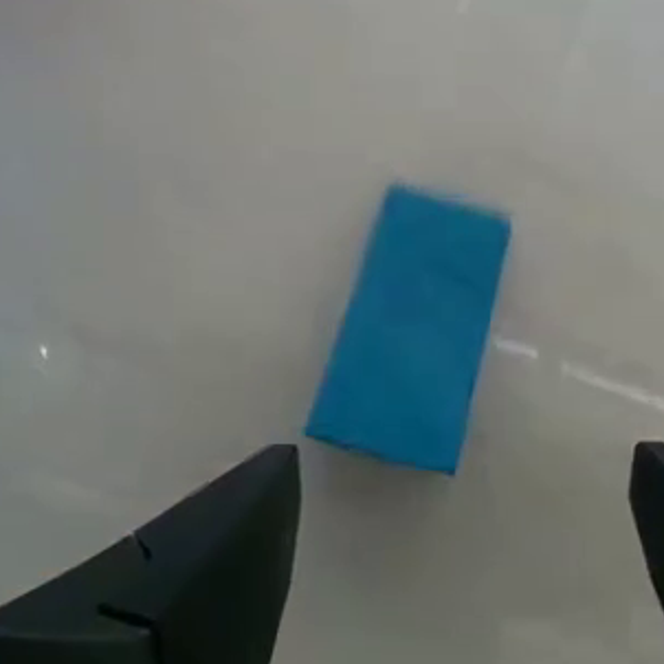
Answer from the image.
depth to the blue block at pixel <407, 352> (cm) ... 15.0
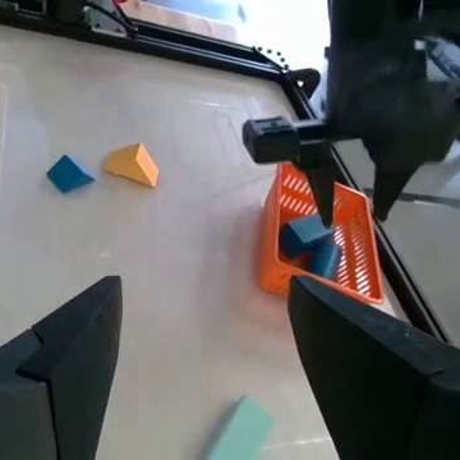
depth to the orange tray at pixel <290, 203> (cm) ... 48.7
